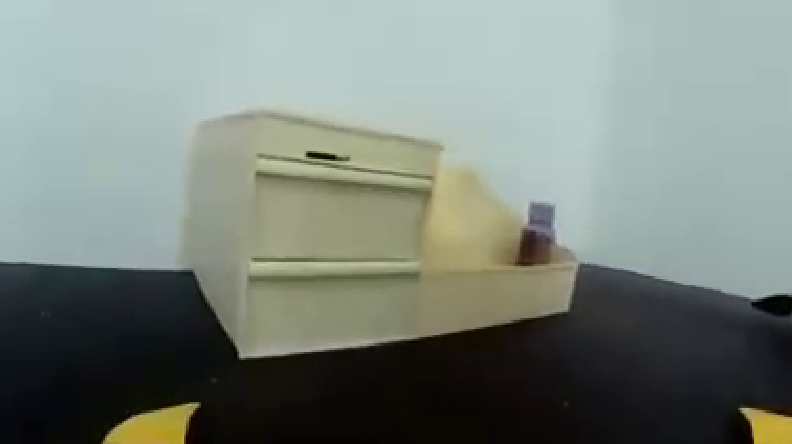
The distance from the camera to the drawer near column 315, row 212 is 259 millimetres.
The physical width of the drawer near column 315, row 212 comes out to 58 millimetres.
